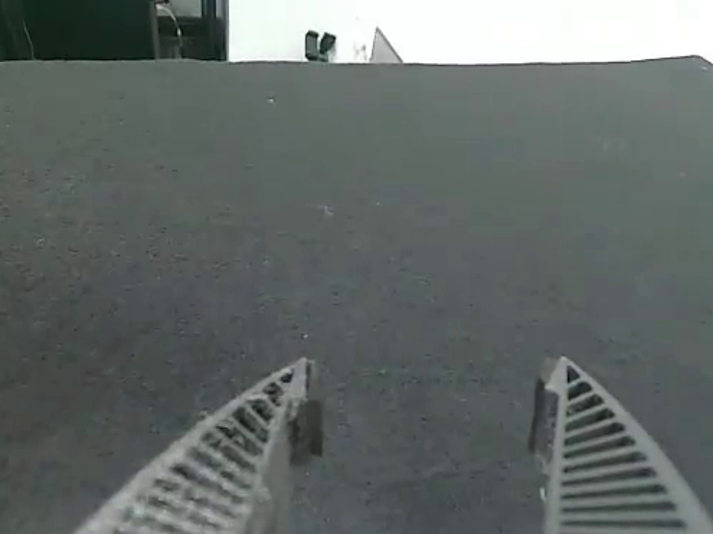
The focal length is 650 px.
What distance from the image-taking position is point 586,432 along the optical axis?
0.104 meters

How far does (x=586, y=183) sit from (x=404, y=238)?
0.104 metres

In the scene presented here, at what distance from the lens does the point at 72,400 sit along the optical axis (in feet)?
0.720

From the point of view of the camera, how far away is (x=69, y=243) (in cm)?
26.8

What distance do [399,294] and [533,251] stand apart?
67 millimetres

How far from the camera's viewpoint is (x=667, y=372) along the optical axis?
244 mm

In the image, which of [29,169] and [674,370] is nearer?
[674,370]

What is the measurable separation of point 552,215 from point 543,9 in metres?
0.451

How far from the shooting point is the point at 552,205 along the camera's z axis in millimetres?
307

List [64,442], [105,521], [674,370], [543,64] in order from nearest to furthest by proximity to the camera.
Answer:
[105,521]
[64,442]
[674,370]
[543,64]

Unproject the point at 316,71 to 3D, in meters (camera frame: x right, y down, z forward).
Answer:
(-0.023, -0.113, 0.378)

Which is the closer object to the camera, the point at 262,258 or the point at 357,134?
the point at 262,258

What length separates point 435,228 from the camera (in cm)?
29.0

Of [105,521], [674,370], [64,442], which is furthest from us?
[674,370]

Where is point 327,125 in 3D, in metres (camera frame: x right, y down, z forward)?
(-0.015, -0.073, 0.339)

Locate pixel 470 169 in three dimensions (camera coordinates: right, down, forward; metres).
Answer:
(0.056, -0.049, 0.322)

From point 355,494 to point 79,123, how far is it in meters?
0.232

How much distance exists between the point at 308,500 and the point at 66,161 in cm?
19.7

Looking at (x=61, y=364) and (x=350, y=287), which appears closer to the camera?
(x=61, y=364)

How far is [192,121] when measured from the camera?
0.334 metres

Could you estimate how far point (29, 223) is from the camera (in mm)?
275

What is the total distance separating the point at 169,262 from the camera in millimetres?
265

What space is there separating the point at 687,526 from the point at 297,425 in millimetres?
63
